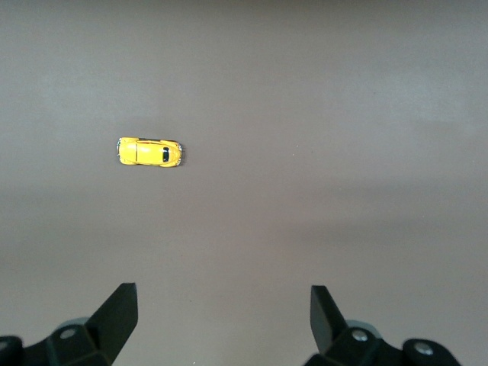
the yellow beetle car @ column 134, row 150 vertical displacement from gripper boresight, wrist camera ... up 7.7 cm
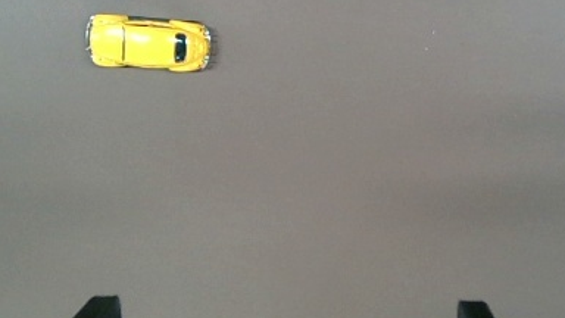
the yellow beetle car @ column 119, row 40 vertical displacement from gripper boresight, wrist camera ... up 7.7 cm
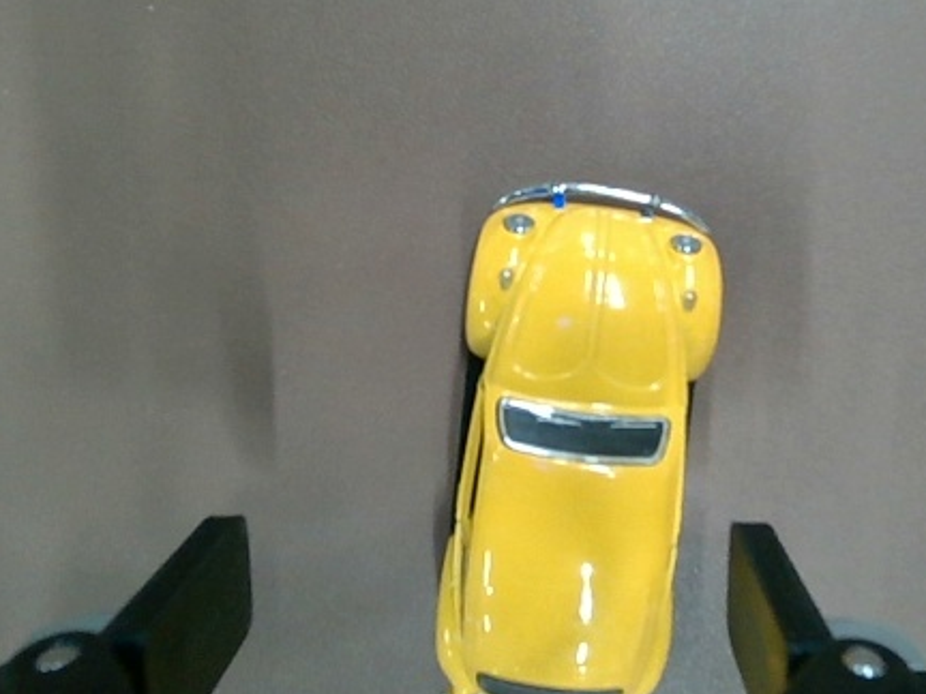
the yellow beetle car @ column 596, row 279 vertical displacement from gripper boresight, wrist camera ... up 5.5 cm
